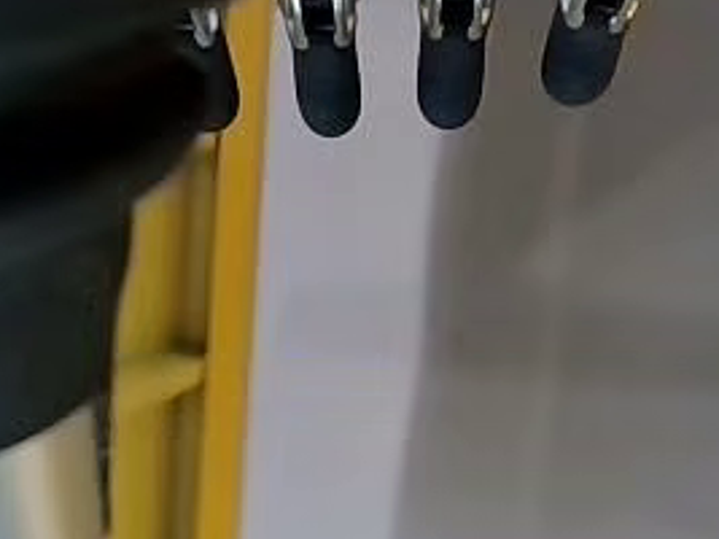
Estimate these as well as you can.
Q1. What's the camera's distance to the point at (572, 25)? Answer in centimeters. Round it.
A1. 15 cm, roughly.

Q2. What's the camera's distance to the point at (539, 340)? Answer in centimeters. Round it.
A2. 73 cm, roughly.

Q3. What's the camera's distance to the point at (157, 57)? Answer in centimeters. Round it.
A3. 6 cm, roughly.

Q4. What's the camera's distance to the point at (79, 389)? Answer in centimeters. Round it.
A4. 7 cm, roughly.

